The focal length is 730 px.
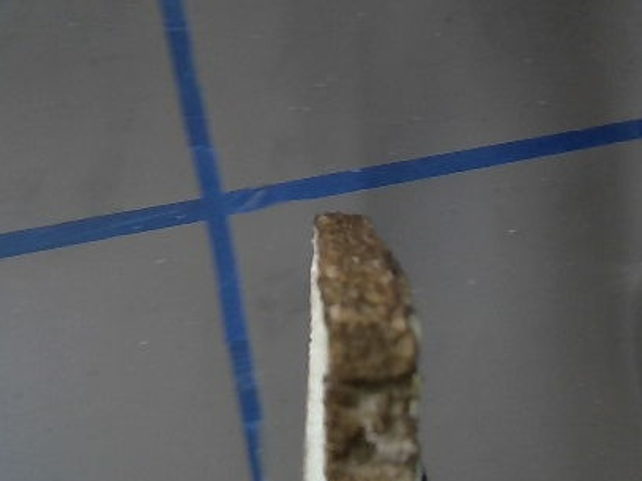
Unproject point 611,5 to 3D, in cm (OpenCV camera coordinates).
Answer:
(14.2, -11.5, 35.8)

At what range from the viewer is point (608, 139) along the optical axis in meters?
0.37

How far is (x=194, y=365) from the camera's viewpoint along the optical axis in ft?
1.07

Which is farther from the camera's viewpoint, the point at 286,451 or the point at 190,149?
the point at 286,451

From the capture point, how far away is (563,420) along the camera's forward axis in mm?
385

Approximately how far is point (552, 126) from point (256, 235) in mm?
155

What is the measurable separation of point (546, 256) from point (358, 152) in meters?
0.11

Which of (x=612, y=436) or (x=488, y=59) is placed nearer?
(x=488, y=59)

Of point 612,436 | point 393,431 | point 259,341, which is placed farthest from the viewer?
point 612,436

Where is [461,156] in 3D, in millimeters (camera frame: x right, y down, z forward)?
(67, -40, 348)

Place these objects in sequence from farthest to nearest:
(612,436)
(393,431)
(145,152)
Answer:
(612,436)
(145,152)
(393,431)

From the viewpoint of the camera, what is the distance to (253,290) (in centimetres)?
33.0

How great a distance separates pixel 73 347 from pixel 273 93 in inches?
5.47

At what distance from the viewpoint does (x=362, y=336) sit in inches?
4.92

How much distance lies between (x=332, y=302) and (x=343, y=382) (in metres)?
0.01

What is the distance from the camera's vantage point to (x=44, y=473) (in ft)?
1.04

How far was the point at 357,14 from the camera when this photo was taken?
324mm

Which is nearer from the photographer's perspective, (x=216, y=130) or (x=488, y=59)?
(x=216, y=130)

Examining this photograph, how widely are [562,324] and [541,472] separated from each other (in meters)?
0.08

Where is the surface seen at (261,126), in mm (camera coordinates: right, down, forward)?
(-26, -50, 320)

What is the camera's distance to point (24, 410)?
1.020ft

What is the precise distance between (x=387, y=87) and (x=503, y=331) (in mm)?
135

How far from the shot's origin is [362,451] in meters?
0.13
